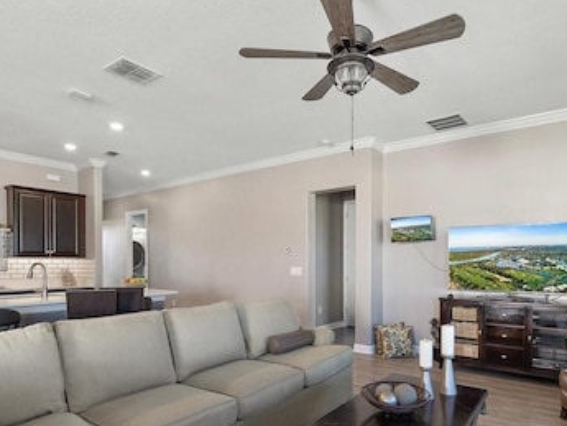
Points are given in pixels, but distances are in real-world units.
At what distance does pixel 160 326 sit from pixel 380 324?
126 inches

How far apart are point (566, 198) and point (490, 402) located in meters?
2.27

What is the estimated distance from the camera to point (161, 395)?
2.13m

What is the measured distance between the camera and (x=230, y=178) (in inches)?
267

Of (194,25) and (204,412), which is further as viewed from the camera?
(194,25)

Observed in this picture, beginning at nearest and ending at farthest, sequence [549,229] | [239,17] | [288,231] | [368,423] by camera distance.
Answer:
1. [368,423]
2. [239,17]
3. [549,229]
4. [288,231]

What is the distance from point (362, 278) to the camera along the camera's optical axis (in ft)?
16.2

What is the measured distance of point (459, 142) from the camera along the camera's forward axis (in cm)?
457

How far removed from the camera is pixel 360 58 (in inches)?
89.2

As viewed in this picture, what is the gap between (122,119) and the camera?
473cm

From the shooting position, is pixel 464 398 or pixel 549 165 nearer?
pixel 464 398

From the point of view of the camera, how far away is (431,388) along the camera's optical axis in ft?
6.19

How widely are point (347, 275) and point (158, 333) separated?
16.8 ft

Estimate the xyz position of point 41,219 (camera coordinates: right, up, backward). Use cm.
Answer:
(-343, -17, -630)

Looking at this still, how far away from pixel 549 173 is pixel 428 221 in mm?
1374

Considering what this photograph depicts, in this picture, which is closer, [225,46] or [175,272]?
[225,46]

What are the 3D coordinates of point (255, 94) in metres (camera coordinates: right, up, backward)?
(-0.21, 1.06, -3.91)

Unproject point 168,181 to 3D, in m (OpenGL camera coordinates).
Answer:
(-2.05, 0.50, -7.84)

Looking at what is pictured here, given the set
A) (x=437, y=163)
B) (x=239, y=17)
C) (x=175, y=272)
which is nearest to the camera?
(x=239, y=17)

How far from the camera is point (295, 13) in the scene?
2.68 m

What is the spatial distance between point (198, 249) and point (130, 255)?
2535 millimetres

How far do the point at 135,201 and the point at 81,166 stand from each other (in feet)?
6.12

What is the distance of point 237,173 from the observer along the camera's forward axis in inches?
263
